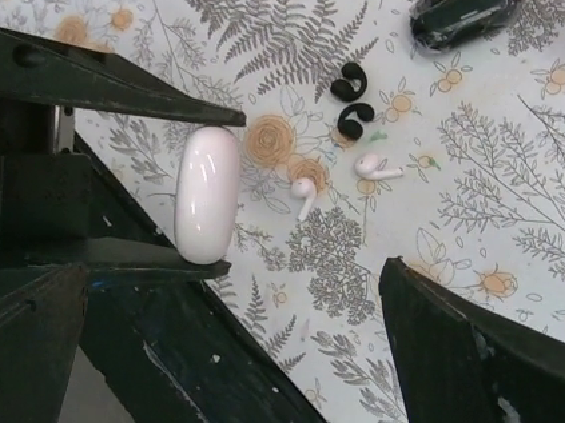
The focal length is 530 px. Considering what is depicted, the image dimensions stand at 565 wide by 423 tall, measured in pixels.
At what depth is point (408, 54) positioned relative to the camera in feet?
1.193

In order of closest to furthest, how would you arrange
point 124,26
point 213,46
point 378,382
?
point 378,382, point 213,46, point 124,26

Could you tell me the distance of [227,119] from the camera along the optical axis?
7.60 inches

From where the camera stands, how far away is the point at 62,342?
0.408ft

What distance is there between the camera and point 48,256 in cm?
19.0

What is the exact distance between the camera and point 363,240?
0.373 meters

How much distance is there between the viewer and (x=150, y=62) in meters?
0.429

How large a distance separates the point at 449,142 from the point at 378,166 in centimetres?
4.8

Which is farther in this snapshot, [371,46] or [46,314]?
[371,46]

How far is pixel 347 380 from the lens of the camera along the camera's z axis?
14.77 inches

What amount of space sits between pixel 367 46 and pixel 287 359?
0.763 ft

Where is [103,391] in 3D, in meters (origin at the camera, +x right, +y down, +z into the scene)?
(-0.155, 0.156, 0.442)

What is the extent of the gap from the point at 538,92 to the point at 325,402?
251 mm

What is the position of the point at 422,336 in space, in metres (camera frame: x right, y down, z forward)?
(0.031, 0.028, 0.120)

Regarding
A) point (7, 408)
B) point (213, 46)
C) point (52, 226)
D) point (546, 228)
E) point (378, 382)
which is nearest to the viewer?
point (7, 408)

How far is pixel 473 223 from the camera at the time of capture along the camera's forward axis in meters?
0.351

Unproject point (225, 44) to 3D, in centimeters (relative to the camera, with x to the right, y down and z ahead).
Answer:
(-4.5, -13.1, 40.7)

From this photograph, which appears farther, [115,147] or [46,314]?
[115,147]

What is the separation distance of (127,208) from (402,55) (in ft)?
0.821

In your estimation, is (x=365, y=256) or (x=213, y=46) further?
(x=213, y=46)

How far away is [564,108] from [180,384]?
336mm

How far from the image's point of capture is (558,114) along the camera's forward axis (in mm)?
336

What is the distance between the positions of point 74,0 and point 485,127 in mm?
361
